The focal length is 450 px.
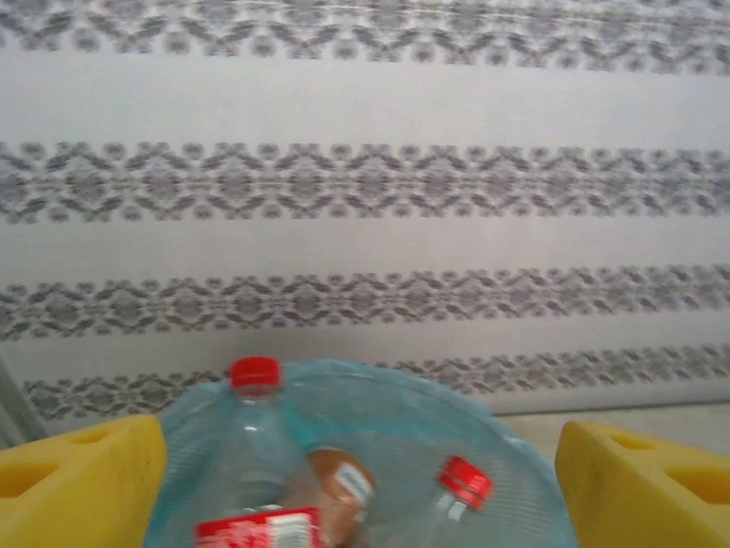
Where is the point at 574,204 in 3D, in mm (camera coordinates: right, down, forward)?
(213, -72, 439)

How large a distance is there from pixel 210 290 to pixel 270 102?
19.5 centimetres

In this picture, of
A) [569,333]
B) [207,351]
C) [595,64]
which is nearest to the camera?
[595,64]

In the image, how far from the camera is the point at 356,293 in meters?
0.473

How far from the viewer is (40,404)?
0.511 metres

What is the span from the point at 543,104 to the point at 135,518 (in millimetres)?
401

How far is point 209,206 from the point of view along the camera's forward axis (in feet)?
1.285

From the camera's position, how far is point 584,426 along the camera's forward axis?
8.5cm

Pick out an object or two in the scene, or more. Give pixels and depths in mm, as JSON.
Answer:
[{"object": "red-capped bottle", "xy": [253, 440], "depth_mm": 252}]

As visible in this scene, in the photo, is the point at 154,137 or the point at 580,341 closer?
the point at 154,137

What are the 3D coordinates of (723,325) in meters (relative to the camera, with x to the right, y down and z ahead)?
(0.478, 0.063, 0.579)

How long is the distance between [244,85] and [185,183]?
3.83 inches

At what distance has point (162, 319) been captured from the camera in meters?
0.459

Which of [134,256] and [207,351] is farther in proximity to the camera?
[207,351]

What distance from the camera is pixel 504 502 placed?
0.861ft

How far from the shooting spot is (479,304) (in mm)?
503

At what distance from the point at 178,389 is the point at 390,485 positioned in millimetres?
335

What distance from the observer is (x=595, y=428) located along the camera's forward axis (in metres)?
0.084
